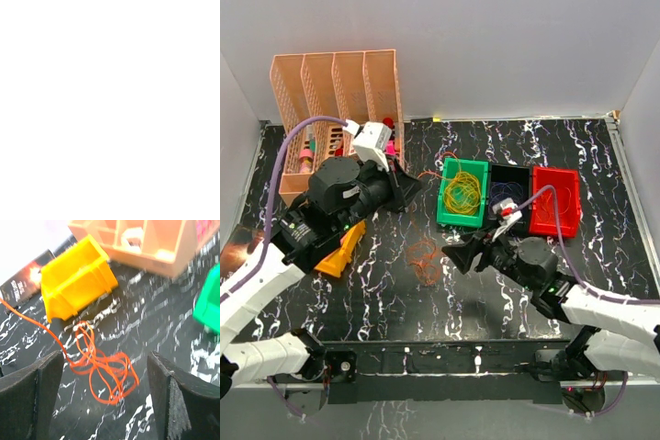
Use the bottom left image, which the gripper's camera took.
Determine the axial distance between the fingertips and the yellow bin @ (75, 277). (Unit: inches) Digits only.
9.6
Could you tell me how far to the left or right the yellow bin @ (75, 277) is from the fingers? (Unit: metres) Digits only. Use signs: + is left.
0.062
